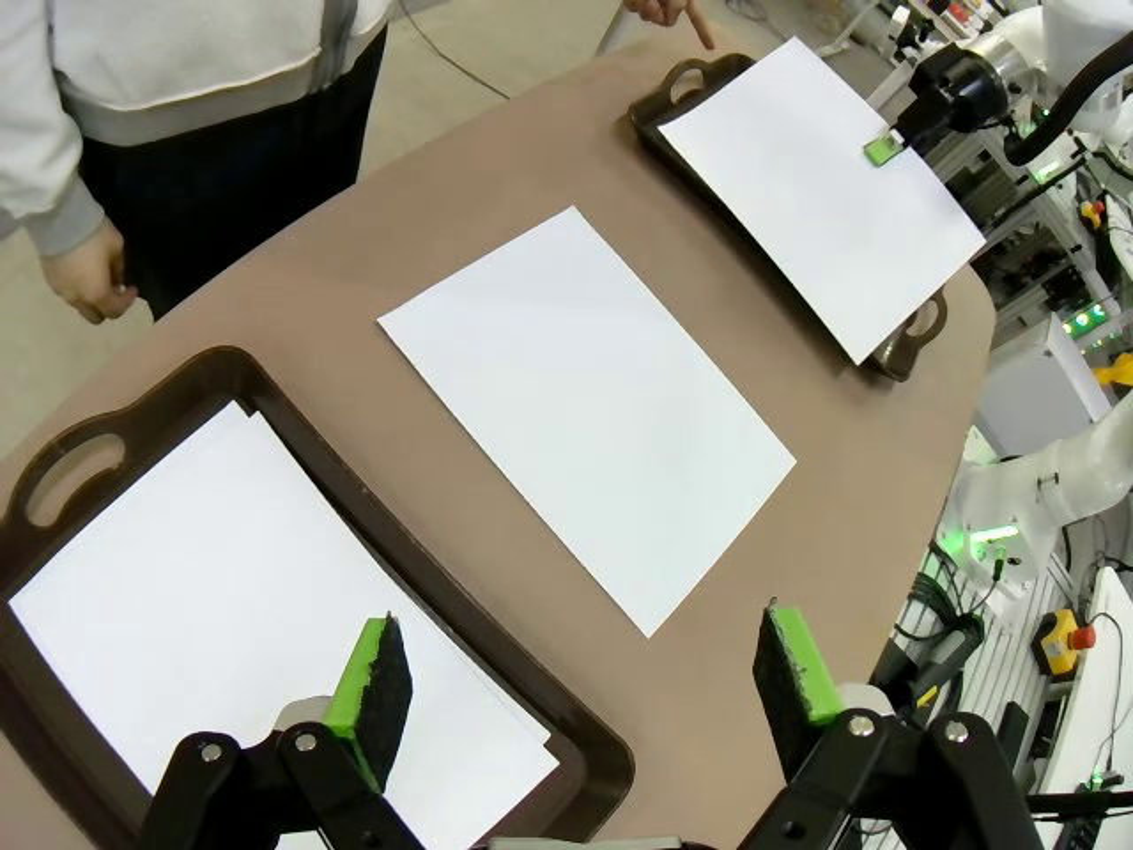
how long is the sheet seen at (549, 349) actually, not in the image
(in cm)
I make the sheet seen at (549, 349) about 29.2cm.
How far off is the sheet seen at (549, 349) from whoever took this picture, in cm?
Depth: 48.0cm.
